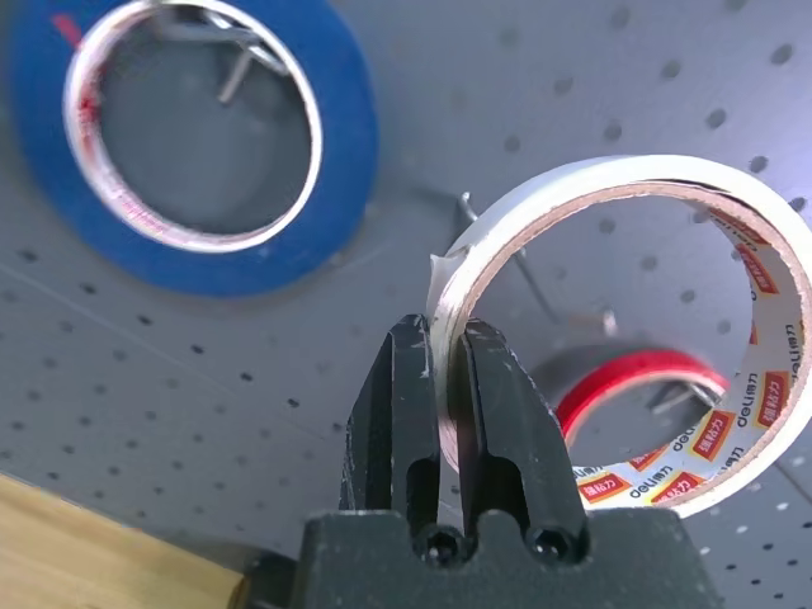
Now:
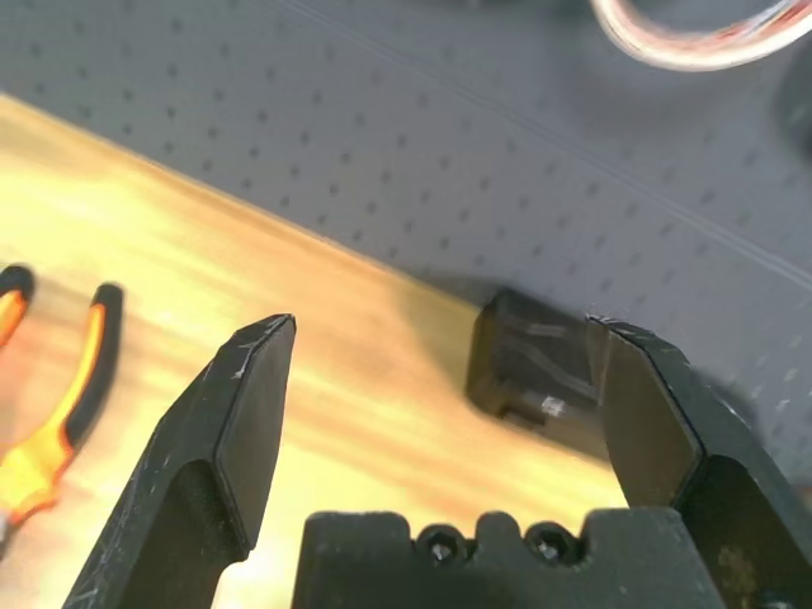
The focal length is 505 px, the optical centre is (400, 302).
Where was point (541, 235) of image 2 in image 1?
[302, 510]
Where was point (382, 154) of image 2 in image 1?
[133, 421]
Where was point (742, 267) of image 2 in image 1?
hidden
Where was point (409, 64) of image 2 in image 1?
[163, 350]
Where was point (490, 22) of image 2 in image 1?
[245, 331]
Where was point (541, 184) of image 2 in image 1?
[300, 467]
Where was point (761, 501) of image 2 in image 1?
on the gripper
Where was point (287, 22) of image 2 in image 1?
[28, 292]
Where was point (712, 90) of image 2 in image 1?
hidden
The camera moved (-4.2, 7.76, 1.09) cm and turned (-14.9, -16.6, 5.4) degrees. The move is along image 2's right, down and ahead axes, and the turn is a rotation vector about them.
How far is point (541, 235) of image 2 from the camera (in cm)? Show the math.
Match in image 1: (302, 510)
Lens distortion: small
Corrected for the turn = (302, 510) rotated by (14.9, 16.6, -5.4) degrees = (464, 368)
Parallax in y = 368 - 235 = 133 px
Pixels from centre = 368 - 302 = 66 px
Depth = (focal length * move down - pixels from centre * move ahead) / parallax = (505 * 7.76 - 66 * 1.09) / 133 = (3918.8 - 71.94) / 133 = 3846.86 / 133 = 28.9 cm
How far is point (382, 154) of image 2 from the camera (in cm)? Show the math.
Match in image 1: (133, 421)
Lens distortion: small
Corrected for the turn = (133, 421) rotated by (14.9, 16.6, -5.4) degrees = (309, 297)
Parallax in y = 297 - 154 = 143 px
Pixels from centre = 297 - 302 = -5 px
Depth = (focal length * move down - pixels from centre * move ahead) / parallax = (505 * 7.76 - (-5) * 1.09) / 143 = (3918.8 - (-5.45)) / 143 = 3924.25 / 143 = 27.4 cm
